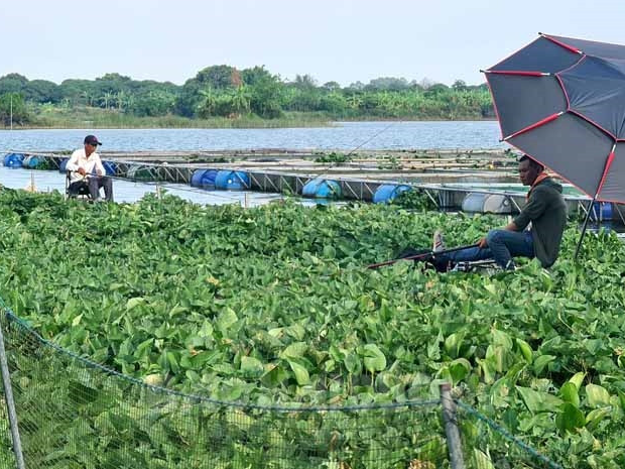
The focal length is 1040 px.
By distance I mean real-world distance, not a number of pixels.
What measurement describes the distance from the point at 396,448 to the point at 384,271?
453 centimetres

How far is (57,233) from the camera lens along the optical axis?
1219 centimetres

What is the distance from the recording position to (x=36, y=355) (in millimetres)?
5915

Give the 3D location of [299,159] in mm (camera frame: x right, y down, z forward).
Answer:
(-647, -3833, 53262)

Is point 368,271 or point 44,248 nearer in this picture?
point 368,271

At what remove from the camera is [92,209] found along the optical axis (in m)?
14.4

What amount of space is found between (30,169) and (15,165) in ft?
11.9

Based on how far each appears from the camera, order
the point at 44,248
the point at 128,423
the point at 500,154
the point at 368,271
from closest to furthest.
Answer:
the point at 128,423 < the point at 368,271 < the point at 44,248 < the point at 500,154

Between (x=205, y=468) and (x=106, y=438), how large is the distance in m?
0.72

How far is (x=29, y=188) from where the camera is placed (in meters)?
24.2

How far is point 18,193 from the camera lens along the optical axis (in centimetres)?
1575

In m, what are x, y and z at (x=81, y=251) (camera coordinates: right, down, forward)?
(-2.34, 0.17, 10.50)

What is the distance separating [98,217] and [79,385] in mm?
8167

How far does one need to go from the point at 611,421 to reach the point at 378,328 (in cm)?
178

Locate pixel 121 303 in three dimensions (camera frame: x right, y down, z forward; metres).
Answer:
(-1.33, 0.48, 7.26)

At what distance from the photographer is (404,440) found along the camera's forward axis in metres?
4.06

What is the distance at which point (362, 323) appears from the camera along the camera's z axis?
656cm

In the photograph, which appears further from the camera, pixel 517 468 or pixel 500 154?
pixel 500 154

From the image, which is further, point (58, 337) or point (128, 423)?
point (58, 337)

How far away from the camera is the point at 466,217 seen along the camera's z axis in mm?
13218

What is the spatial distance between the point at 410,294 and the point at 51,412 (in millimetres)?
3139

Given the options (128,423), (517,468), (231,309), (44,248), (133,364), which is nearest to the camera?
(517,468)

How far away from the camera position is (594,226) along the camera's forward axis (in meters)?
25.8
